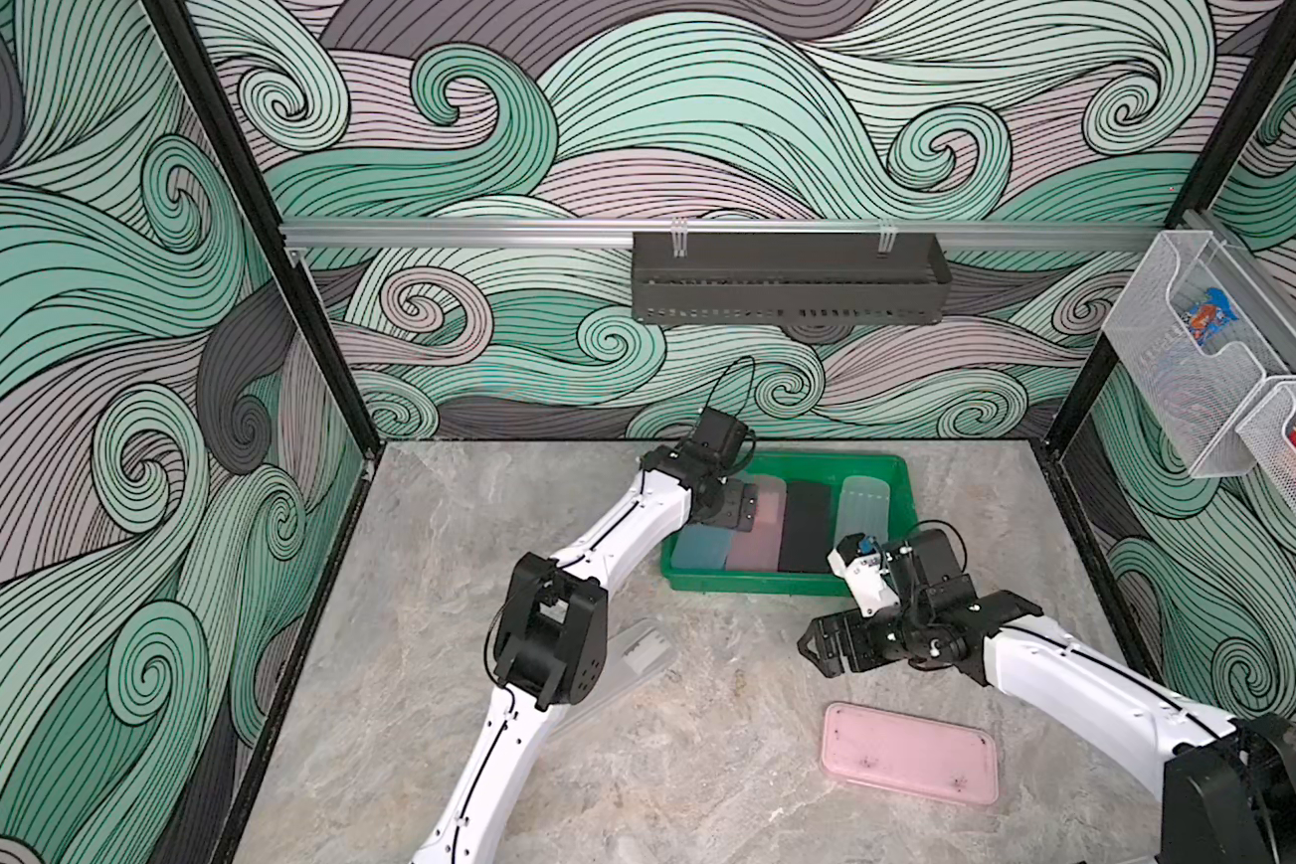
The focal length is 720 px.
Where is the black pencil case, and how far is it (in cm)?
(807, 525), 110.6 cm
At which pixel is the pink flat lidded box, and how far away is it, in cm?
(951, 762), 85.5 cm
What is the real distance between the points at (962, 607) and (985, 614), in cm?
2.3
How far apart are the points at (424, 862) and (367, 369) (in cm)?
78.7
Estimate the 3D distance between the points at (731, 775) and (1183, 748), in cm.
52.2
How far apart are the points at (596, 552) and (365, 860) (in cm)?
46.9
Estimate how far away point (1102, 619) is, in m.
1.025
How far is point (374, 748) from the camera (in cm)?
89.5
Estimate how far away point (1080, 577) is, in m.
1.072
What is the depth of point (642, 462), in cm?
80.2
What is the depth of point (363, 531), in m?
1.117
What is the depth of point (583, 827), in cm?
83.8
